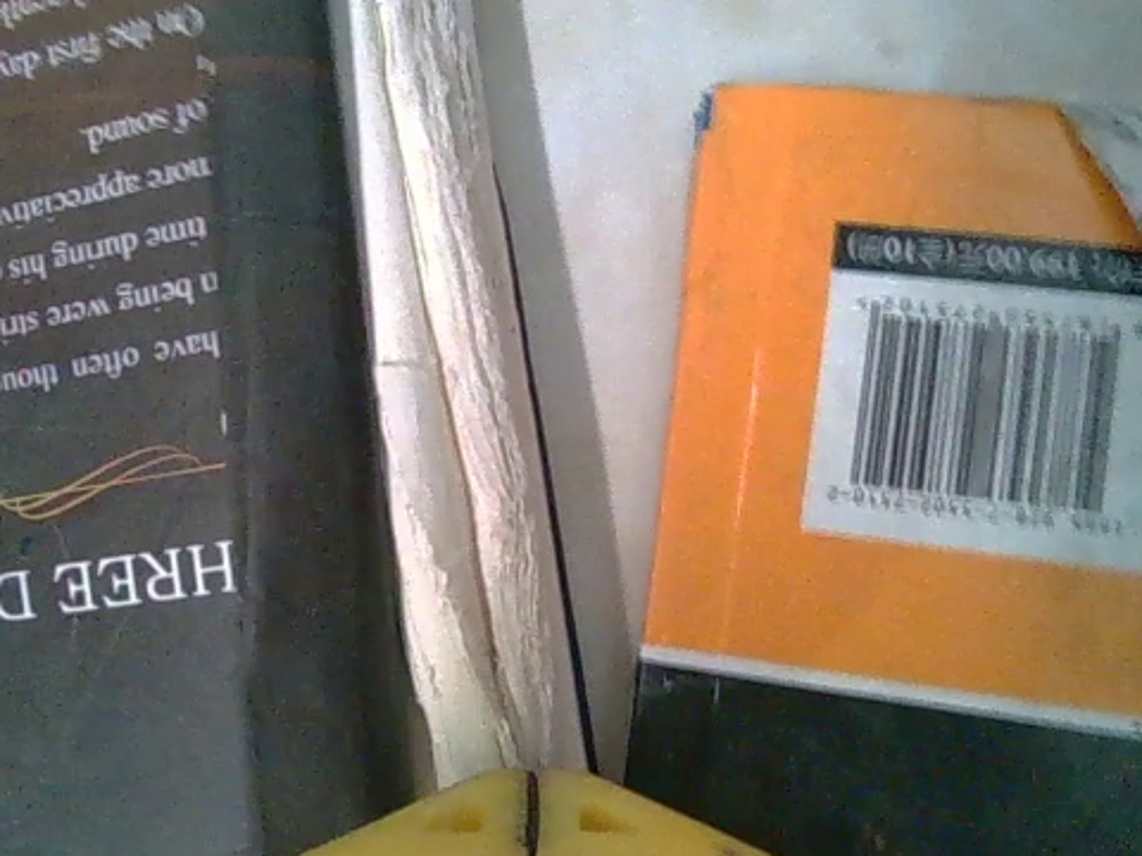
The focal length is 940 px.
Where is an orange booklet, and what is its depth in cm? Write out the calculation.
Position in the image: (981, 469)
Edges: (965, 707), (1031, 106)
Size in the image = sqrt((1031 - 965)^2 + (707 - 106)^2) = 605 px
True size: about 6.7 cm
Depth = focal length * true size / size in the image = 940 * 6.7 / 605 = 10.4 cm
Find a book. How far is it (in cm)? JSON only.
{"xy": [969, 619], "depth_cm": 10.1}
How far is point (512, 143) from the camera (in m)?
0.12
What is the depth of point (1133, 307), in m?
0.10
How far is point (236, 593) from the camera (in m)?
0.10
